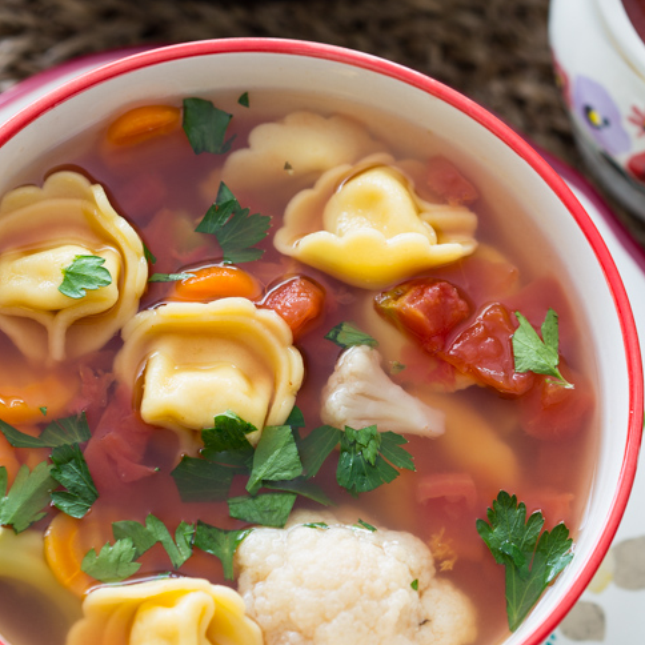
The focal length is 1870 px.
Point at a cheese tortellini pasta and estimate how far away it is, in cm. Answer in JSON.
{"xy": [372, 225], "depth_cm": 36.4}
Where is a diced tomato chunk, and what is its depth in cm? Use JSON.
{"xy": [117, 443], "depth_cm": 34.9}
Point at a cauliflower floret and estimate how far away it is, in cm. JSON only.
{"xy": [351, 615], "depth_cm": 33.1}
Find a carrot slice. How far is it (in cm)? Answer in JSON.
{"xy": [3, 388], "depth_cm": 34.8}
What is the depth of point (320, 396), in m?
0.356
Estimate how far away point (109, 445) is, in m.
0.348
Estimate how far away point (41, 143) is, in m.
0.352
